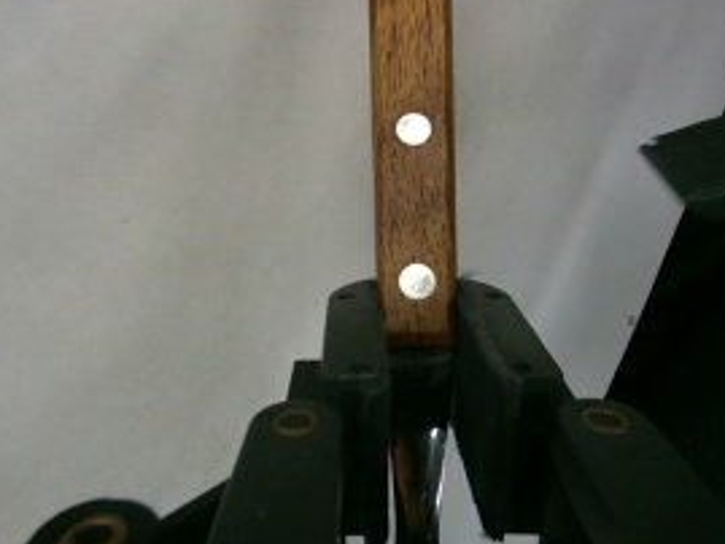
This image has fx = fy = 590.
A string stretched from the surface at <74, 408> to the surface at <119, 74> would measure 9 cm.
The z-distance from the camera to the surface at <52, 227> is 15 cm.
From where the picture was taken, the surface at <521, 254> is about 18 cm away.
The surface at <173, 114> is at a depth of 17 cm.
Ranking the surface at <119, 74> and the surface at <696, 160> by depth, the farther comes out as the surface at <119, 74>.
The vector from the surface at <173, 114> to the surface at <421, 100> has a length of 10 cm.
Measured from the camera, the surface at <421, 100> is 9 cm away.
